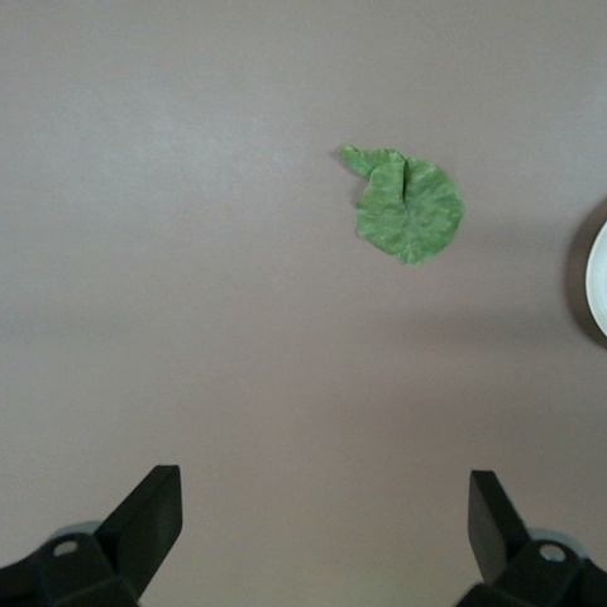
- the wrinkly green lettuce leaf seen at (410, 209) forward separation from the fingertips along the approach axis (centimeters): 36.5
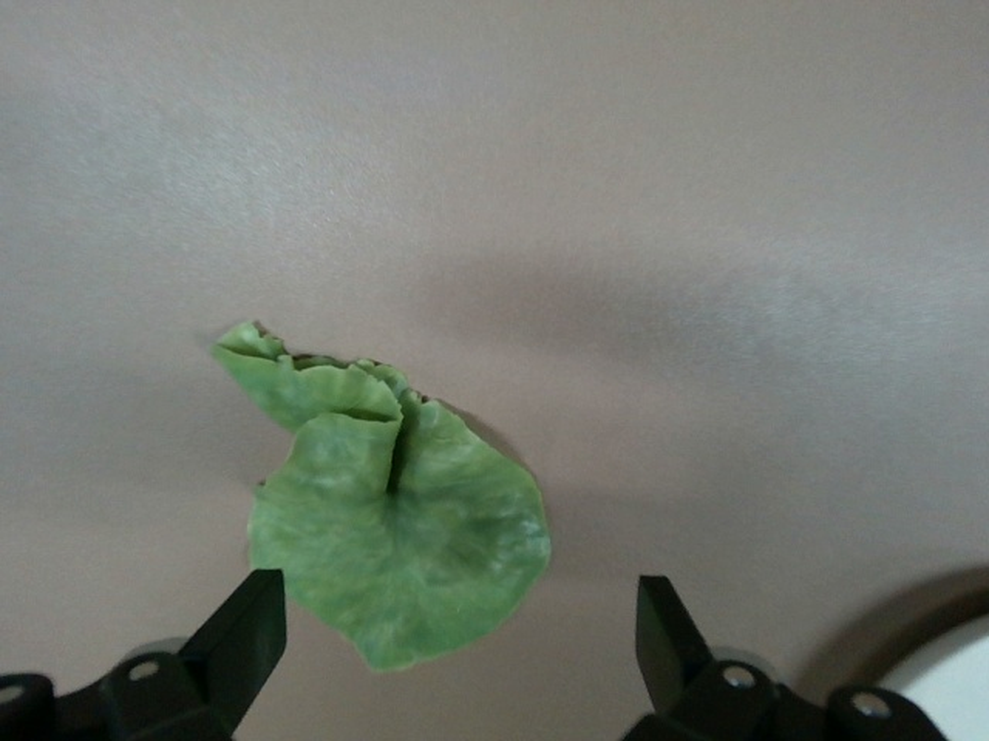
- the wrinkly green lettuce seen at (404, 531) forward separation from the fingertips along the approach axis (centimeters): 6.1
